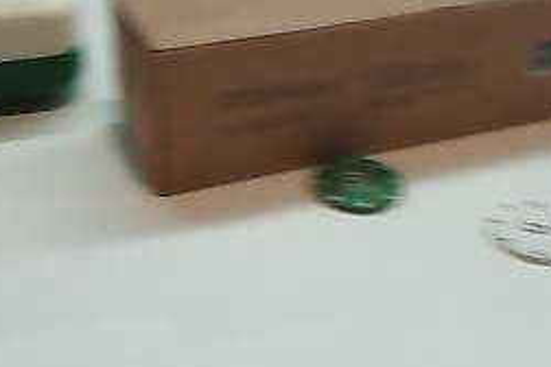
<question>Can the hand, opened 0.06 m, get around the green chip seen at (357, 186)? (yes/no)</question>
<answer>yes</answer>
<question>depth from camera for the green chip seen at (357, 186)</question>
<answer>0.415 m</answer>
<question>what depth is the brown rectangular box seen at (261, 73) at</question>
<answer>0.400 m</answer>
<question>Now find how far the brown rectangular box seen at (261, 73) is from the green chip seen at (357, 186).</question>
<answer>0.064 m</answer>
